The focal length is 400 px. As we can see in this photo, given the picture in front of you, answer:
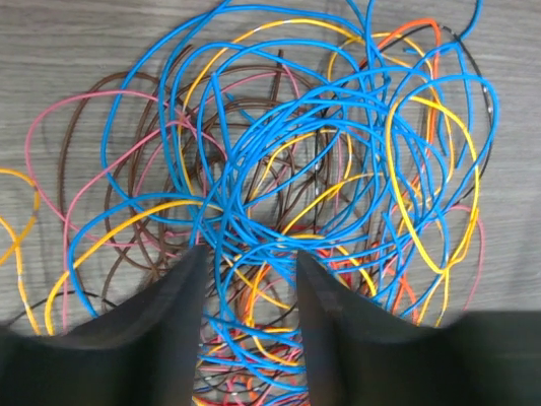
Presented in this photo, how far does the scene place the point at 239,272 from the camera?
19.9 cm

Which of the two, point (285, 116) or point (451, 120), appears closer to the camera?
point (285, 116)

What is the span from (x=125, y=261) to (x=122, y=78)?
0.084m

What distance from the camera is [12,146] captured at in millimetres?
159

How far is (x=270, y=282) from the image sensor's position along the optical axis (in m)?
0.219

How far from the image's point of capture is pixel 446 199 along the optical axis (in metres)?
0.252

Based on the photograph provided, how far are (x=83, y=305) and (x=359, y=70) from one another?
0.560ft

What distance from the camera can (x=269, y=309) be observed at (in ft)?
0.747

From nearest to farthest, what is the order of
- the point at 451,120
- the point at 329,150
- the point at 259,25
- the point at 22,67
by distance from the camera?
the point at 22,67 < the point at 259,25 < the point at 329,150 < the point at 451,120

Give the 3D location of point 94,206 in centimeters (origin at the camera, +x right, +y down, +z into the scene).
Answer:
(-7.9, 0.2, 17.7)

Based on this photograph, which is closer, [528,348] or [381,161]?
[528,348]

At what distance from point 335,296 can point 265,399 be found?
7.11 inches

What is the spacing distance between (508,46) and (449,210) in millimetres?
101

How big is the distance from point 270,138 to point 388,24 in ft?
0.307

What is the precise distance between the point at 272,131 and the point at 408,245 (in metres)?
0.133

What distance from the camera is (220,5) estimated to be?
0.553 feet

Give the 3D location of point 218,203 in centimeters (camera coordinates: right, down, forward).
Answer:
(-2.3, 0.0, 17.9)

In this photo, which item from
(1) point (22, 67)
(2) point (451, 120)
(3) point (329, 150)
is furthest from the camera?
(2) point (451, 120)

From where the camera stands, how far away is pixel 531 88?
0.251m

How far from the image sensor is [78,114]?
163 millimetres

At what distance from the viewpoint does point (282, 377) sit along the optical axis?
0.243 metres

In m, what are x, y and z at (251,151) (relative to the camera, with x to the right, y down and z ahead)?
(-0.008, -0.022, 0.169)

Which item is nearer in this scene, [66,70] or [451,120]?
[66,70]
